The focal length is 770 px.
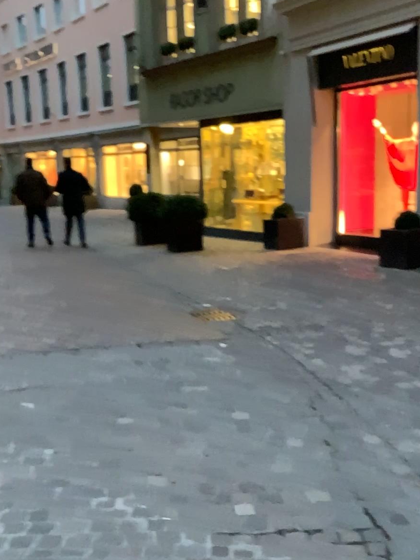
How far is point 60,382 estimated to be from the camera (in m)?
4.76

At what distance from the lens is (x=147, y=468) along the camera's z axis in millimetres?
3384

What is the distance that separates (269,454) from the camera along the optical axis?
11.7 feet

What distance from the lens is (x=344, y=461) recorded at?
3.47m

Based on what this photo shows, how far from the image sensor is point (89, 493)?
10.2 ft

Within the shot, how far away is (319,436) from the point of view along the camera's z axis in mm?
3806

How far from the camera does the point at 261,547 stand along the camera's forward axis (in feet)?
8.75

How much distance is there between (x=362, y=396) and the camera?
14.5 ft

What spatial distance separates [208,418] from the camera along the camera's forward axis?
161 inches
